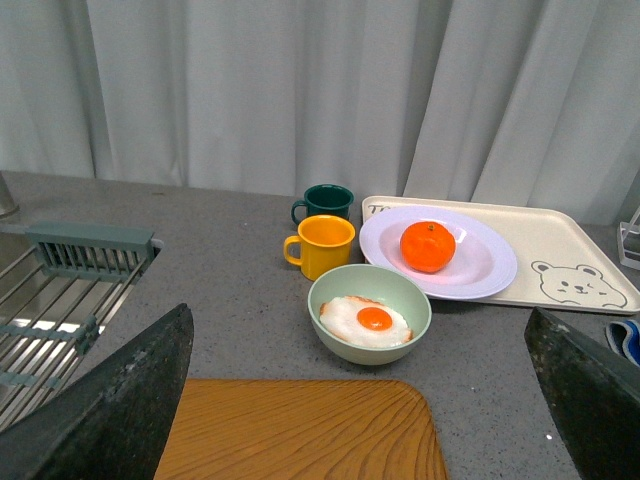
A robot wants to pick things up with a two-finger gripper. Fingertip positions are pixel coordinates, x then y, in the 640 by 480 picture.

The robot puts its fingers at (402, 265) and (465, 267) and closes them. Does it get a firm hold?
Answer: No

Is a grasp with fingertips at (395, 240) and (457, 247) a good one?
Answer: Yes

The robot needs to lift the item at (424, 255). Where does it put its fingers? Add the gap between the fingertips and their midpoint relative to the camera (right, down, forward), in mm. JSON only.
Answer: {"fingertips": [[397, 245], [457, 252]], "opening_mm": 85, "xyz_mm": [156, 4, 574]}

